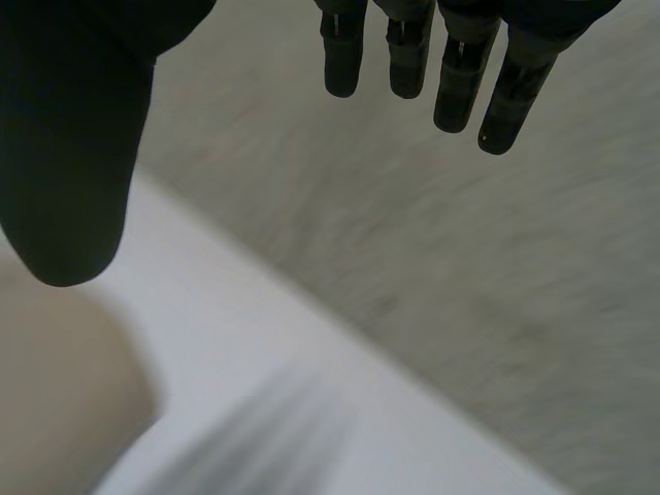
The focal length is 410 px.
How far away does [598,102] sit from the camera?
513 mm

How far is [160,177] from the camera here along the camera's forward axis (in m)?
0.759

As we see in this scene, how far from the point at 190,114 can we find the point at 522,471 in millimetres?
764

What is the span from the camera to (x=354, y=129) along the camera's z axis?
0.626 meters

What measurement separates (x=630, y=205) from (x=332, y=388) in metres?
0.438

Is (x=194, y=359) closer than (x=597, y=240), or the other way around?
(x=194, y=359)

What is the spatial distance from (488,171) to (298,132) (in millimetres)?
297

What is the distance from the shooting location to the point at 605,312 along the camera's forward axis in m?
0.529

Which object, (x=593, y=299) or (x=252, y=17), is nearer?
(x=593, y=299)

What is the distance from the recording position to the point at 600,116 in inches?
20.19

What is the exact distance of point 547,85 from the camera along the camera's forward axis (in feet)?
1.740

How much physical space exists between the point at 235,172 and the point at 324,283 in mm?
246

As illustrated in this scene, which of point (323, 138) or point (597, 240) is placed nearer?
point (597, 240)

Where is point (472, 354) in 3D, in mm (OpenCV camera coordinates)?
(214, 161, 592)

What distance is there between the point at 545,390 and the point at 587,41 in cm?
46.5

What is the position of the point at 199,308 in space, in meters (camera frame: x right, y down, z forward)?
(-0.149, 0.076, 0.478)

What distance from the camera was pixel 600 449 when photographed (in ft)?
1.787

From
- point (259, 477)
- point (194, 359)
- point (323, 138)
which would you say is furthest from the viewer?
point (323, 138)

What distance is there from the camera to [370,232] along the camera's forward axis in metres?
0.631

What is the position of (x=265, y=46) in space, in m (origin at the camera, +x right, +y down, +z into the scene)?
(-0.100, -0.324, 0.665)

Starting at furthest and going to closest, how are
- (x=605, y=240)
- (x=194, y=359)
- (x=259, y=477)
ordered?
(x=605, y=240), (x=194, y=359), (x=259, y=477)

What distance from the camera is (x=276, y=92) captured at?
0.665 m

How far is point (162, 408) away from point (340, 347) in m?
0.302
